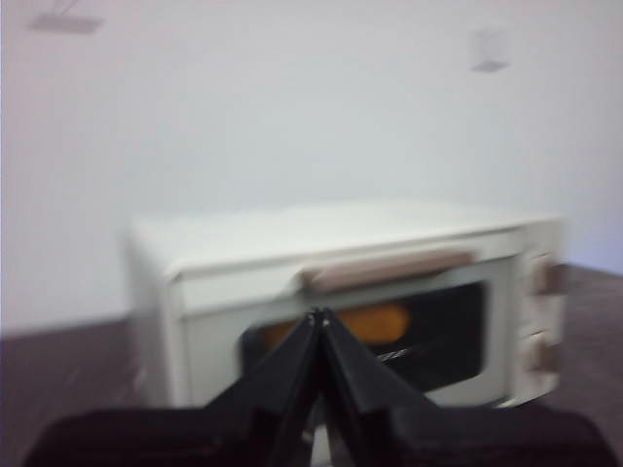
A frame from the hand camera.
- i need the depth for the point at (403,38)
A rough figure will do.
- 85 cm.
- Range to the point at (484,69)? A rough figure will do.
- 94 cm.
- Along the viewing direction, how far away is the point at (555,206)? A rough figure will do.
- 110 cm.
